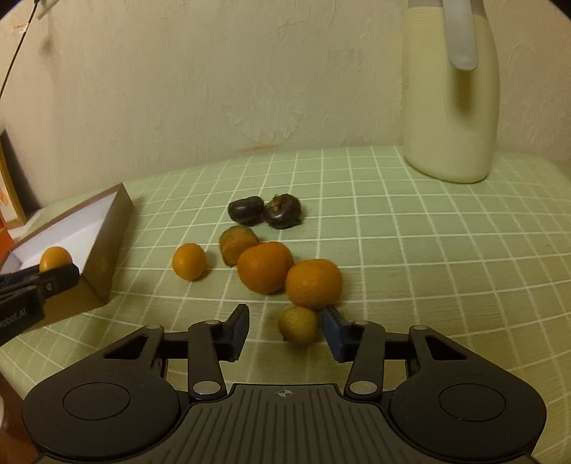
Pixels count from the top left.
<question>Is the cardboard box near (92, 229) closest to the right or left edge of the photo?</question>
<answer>Left.</answer>
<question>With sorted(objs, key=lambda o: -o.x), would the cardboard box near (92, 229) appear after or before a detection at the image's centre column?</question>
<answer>After.</answer>
